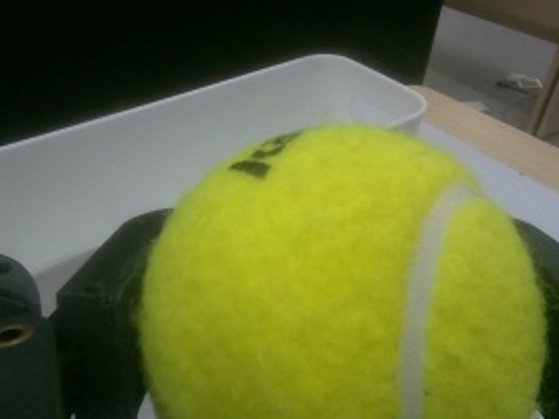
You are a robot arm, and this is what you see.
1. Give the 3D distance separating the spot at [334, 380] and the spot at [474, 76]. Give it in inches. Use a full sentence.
The actual distance between the spot at [334, 380] and the spot at [474, 76] is close to 88.3 in.
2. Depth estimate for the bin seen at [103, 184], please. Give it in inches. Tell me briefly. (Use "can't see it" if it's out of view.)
The bin seen at [103, 184] sits 10.1 in from the camera.
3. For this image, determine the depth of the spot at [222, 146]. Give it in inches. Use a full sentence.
Along the camera's viewing axis, the spot at [222, 146] is 11.5 in out.
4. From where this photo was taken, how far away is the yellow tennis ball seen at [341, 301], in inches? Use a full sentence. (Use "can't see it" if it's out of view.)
The distance from the camera to the yellow tennis ball seen at [341, 301] is 1.8 in.
